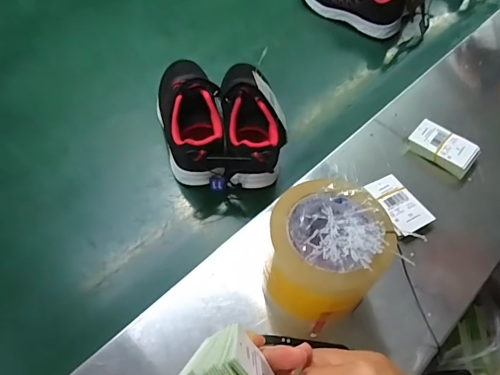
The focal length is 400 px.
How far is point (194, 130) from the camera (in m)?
0.483
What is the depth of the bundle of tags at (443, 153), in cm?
53.4
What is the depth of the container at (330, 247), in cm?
38.0
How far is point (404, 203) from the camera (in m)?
0.484
